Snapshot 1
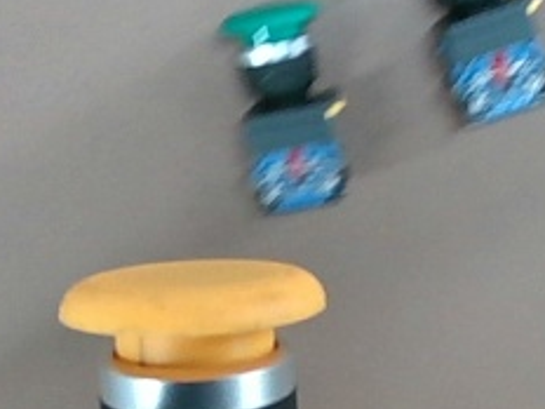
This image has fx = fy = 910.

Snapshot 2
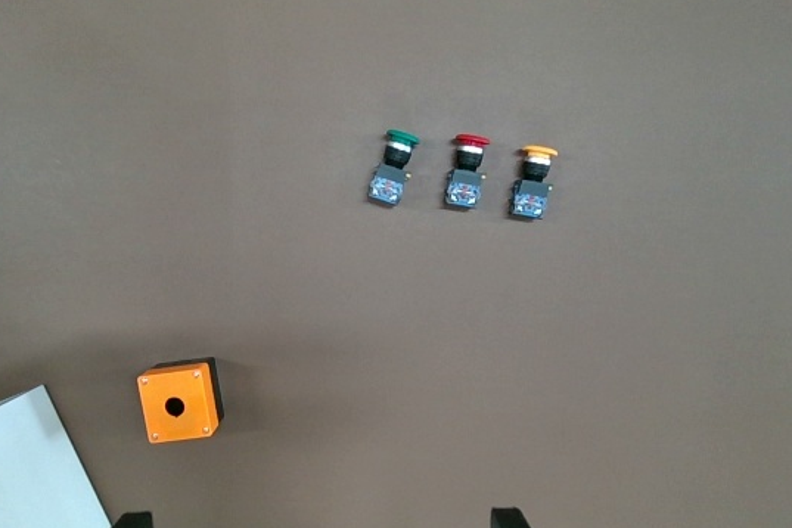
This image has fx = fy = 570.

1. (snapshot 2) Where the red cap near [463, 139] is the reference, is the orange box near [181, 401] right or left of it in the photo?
Left.
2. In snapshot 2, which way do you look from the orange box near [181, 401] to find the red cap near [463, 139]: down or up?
Up.
